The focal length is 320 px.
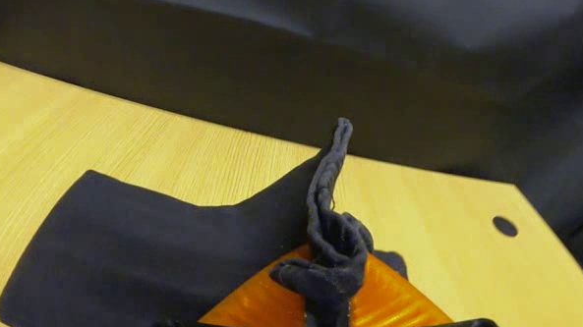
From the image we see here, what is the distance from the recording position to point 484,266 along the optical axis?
0.363m

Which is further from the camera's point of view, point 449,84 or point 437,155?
point 437,155

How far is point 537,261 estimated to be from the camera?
1.253 ft

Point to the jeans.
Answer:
[142,263]

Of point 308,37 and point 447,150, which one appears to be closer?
point 308,37

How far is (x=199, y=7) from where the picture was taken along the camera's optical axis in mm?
335

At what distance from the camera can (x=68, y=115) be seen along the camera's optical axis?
0.397m

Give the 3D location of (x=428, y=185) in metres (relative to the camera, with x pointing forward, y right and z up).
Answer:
(0.492, 0.226, -0.046)

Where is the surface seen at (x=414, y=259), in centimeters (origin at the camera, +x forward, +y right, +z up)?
(36.0, 14.9, -14.3)

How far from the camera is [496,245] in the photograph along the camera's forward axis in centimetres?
40.3

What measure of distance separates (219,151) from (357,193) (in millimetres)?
208

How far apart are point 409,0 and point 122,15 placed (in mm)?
380

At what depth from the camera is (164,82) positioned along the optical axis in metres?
0.420

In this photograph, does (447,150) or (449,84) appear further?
(447,150)

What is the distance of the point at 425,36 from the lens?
1.123 feet

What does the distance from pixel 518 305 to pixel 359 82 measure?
42.3 centimetres

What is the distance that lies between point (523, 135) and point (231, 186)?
1.653ft

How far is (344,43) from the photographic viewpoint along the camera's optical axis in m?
0.360
